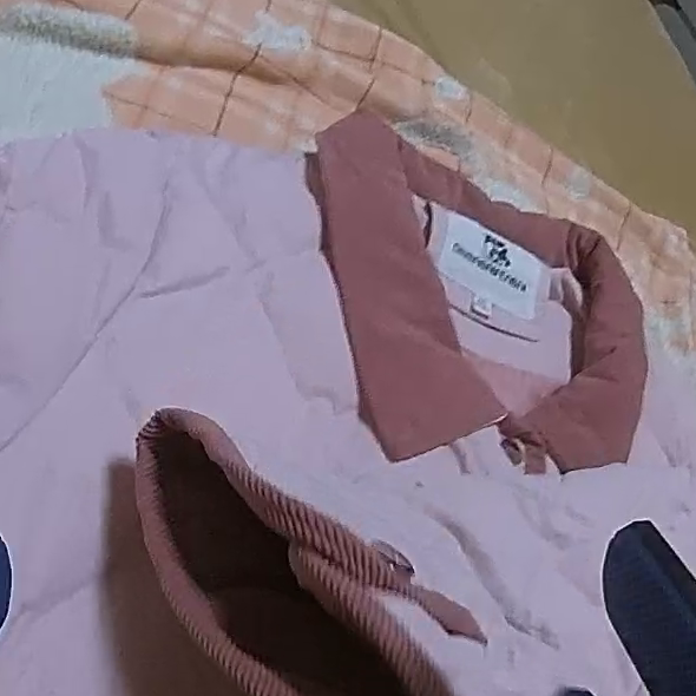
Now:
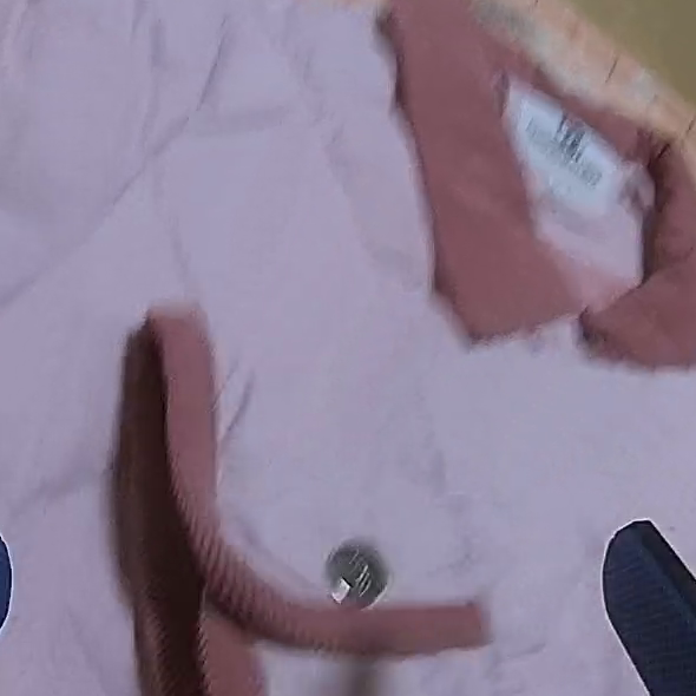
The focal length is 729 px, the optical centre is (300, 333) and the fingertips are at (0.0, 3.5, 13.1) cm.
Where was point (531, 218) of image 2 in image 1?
[454, 337]
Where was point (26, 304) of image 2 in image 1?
[9, 458]
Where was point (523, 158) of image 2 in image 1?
[447, 280]
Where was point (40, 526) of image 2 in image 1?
[27, 638]
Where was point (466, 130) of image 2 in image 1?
[389, 264]
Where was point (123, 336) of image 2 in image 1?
[102, 470]
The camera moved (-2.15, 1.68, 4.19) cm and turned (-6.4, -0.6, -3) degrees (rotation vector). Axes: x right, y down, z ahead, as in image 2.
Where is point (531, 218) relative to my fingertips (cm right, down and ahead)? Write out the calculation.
In image 1: (454, 337)
Lens distortion: too large to triangulate
Depth by eye ≈ 29.4 cm
Right of the camera ≈ 9.7 cm
Down from the camera ≈ -4.9 cm
Offset = (right, down, depth) − fingertips = (9.7, -4.9, 29.4) − (0.0, 3.5, 13.1) = (9.7, -8.4, 16.3) cm
If I closed now, would that point be between the fingertips? no
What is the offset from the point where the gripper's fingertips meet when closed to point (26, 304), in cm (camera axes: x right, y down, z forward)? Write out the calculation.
In image 1: (9, 458)
Lens distortion: too large to triangulate
Depth by eye ≈ 16.7 cm
Right of the camera ≈ -6.6 cm
Down from the camera ≈ -0.7 cm
Offset = (right, down, depth) − fingertips = (-6.6, -0.7, 16.7) − (0.0, 3.5, 13.1) = (-6.6, -4.2, 3.6) cm
If I closed now, would that point be between the fingertips? no
